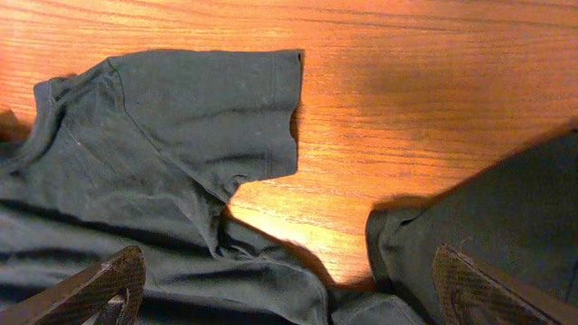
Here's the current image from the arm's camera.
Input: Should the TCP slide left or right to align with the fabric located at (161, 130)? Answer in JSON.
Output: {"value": "left"}
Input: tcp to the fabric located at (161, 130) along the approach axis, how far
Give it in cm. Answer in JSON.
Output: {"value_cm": 18.9}
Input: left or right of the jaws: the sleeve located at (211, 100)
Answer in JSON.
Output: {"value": "left"}
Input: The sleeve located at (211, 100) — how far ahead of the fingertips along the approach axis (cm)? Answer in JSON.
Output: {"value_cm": 19.5}
